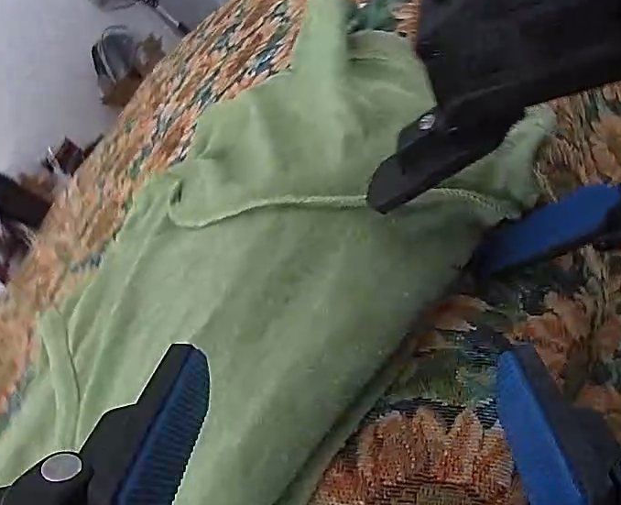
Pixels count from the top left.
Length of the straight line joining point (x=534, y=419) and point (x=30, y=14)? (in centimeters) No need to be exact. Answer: 320
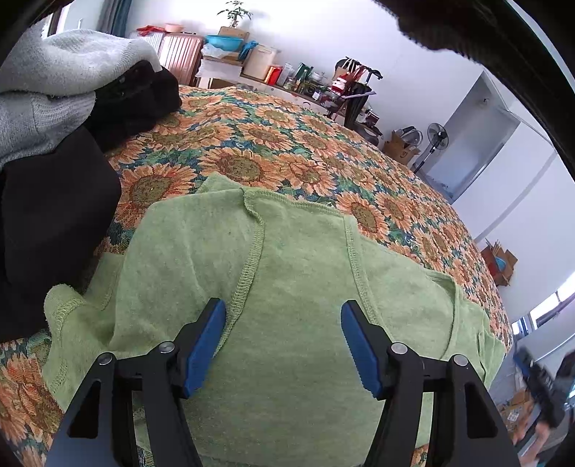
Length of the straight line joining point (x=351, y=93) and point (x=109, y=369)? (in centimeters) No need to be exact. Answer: 200
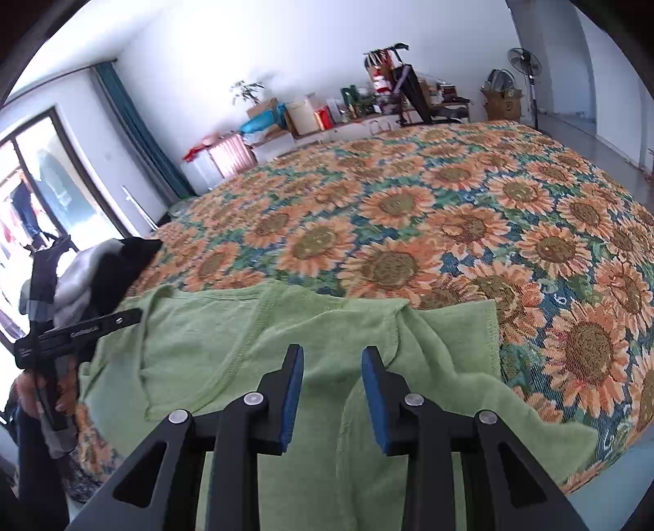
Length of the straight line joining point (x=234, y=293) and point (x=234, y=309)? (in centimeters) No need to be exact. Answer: 2
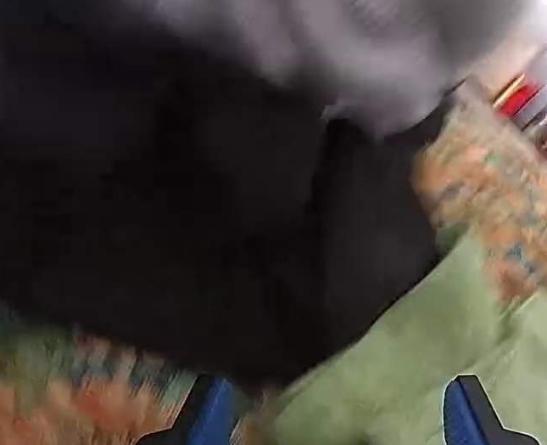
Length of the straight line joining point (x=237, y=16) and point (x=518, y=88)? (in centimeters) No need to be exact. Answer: 217
